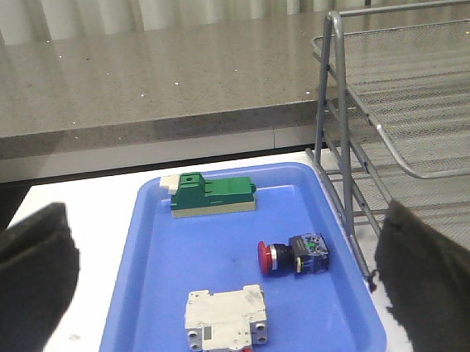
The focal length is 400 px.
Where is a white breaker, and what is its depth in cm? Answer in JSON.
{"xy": [223, 321], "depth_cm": 38.0}
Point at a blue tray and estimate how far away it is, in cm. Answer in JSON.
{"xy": [146, 253], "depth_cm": 51.1}
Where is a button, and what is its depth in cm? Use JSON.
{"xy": [292, 256], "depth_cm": 45.7}
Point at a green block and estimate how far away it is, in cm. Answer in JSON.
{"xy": [213, 194], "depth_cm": 56.1}
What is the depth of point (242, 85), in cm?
74.4
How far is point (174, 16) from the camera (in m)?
1.193
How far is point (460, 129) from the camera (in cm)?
41.5
